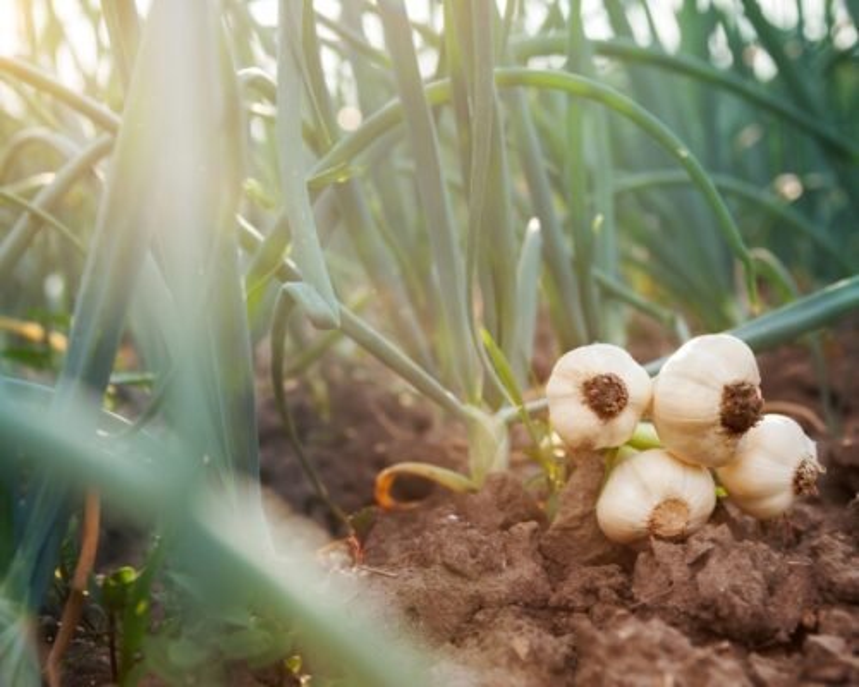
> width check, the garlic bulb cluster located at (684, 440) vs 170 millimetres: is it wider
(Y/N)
N
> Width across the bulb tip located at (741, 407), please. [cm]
2.2 centimetres
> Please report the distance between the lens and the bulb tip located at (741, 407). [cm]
Depth: 68.7 centimetres.
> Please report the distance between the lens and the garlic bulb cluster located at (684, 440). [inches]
About 27.4 inches.
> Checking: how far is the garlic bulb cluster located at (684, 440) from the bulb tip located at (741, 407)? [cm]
~2.8 centimetres
